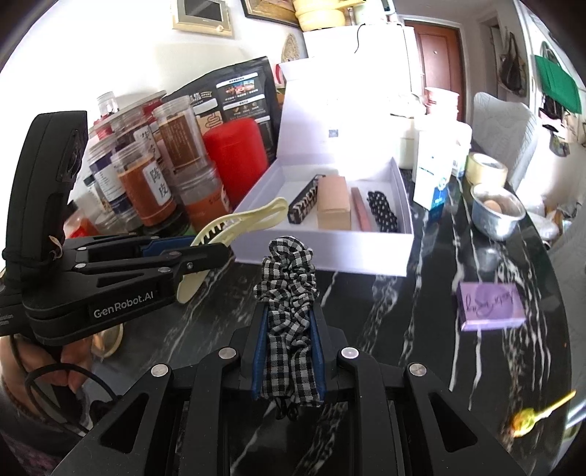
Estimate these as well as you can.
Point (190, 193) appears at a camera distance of 12.0 inches.
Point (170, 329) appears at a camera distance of 9.6 inches.
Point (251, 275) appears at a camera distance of 11.3 inches.
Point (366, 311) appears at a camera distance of 8.5 inches.
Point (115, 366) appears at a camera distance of 8.1 inches.
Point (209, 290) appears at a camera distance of 11.0 inches.
